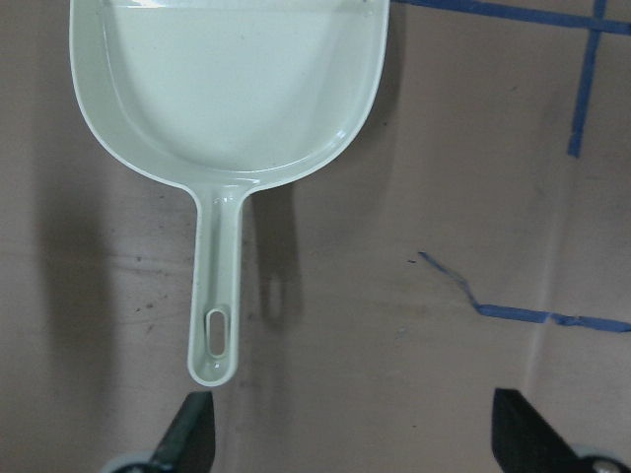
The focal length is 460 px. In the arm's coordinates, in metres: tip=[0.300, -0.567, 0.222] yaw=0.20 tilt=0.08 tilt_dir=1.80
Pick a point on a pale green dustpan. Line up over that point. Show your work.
Pale green dustpan: pixel (224, 99)
Where the gripper would land: (333, 296)
Offset right in the picture ≈ -0.083 m
Offset up in the picture ≈ 0.164 m
Picture right, in the arm's axes = (cos(yaw), sin(yaw)) = (cos(0.20), sin(0.20)) = (0.980, 0.199)
Picture up, in the arm's axes = (-sin(yaw), cos(yaw)) = (-0.199, 0.980)
Move = offset right × picture right + offset up × picture up = -0.083 × (0.980, 0.199) + 0.164 × (-0.199, 0.980) = (-0.114, 0.144) m
Goal = tip + move = (0.300, -0.567) + (-0.114, 0.144) = (0.186, -0.423) m
Length of the move = √((-0.114)² + 0.144²) = 0.184 m
Already lined up (within 0.02 m)? 0.184 ≥ 0.02, so no
